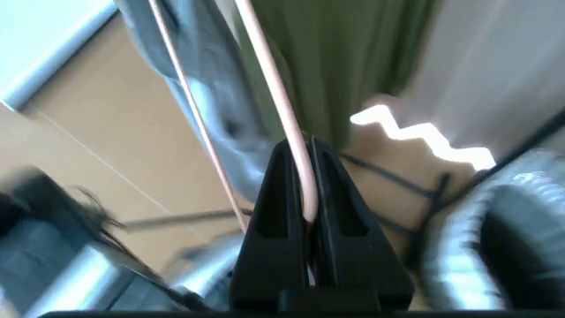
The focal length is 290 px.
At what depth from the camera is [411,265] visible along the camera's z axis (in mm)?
946

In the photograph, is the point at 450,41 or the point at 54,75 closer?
the point at 450,41

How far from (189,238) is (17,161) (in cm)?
114.1

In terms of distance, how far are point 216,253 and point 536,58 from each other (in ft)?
2.86

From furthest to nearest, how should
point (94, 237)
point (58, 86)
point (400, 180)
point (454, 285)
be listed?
1. point (58, 86)
2. point (400, 180)
3. point (454, 285)
4. point (94, 237)

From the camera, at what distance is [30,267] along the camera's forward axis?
41.1cm

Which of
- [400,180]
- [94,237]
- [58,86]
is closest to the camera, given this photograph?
[94,237]

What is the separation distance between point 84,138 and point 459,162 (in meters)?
1.73

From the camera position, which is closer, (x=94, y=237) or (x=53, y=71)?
(x=94, y=237)

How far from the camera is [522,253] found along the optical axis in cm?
78.8

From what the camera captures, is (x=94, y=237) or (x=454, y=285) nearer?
(x=94, y=237)

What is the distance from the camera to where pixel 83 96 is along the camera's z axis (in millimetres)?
1583

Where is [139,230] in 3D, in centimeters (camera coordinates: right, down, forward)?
(-60.0, 30.4, 121.9)

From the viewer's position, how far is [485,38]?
0.60m

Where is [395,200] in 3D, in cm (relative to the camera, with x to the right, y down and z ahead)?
(40.7, 14.7, 102.1)

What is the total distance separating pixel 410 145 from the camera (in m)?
1.07

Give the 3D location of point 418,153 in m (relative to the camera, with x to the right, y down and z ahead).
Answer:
(0.502, -0.023, 1.056)

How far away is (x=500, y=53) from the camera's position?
2.032ft

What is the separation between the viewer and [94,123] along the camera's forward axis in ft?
4.94

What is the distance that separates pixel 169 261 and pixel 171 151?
48.8 centimetres

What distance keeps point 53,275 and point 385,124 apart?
3.455ft

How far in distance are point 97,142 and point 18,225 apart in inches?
46.12

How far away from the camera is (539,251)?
74.1 centimetres
